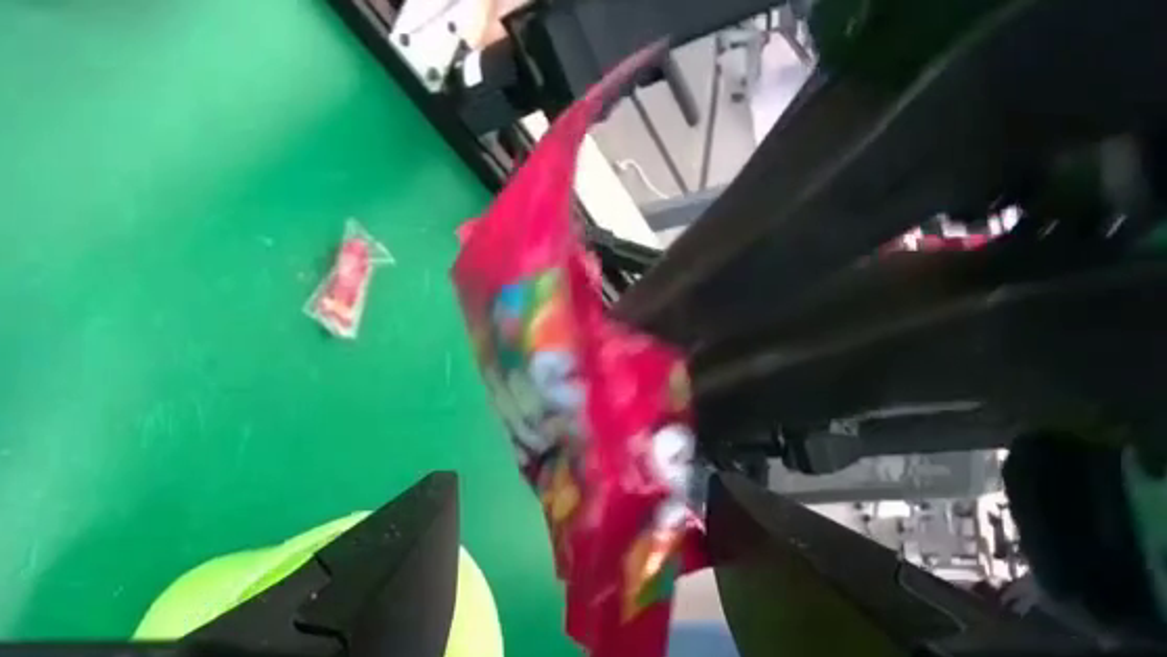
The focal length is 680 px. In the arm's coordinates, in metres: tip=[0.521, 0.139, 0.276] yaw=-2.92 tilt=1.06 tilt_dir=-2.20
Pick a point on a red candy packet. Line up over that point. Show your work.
Red candy packet: pixel (586, 379)
Spot straight below the gripper: (5, 539)
Error right in the image: about -0.033 m (measured in the arm's xy plane; from this camera angle, the point appears right of the landing spot)
Error up in the image: about 0.009 m
Image right, in the arm's axes = (cos(yaw), sin(yaw)) = (cos(-2.92), sin(-2.92)) = (-0.976, -0.220)
Image up, in the arm's axes = (-sin(yaw), cos(yaw)) = (0.220, -0.976)
Move = error right * image right + error up * image up = -0.033 * (-0.976, -0.220) + 0.009 * (0.220, -0.976) = (0.034, -0.002) m
Target = tip + move = (0.521, 0.139) + (0.034, -0.002) = (0.555, 0.137) m
Length of the move = sqrt(0.034^2 + (-0.002)^2) = 0.034 m
Already lined up (within 0.02 m)? 0.034 >= 0.02, so no
